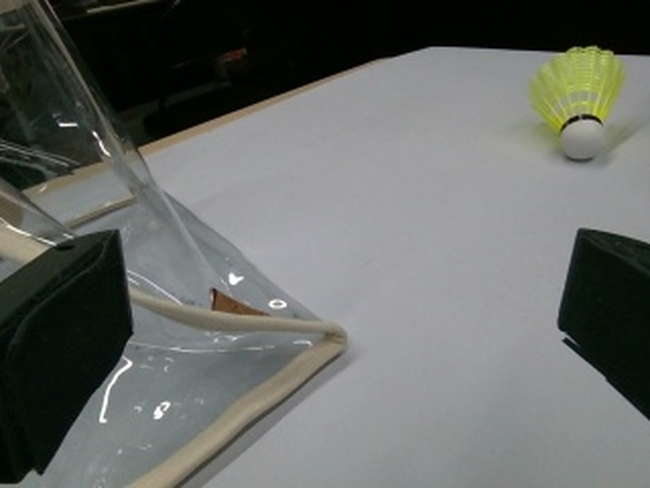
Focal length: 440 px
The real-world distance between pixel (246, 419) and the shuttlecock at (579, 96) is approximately 30.9 cm.
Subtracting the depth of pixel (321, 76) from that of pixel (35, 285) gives -141.3 cm.
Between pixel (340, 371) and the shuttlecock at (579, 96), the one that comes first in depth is pixel (340, 371).
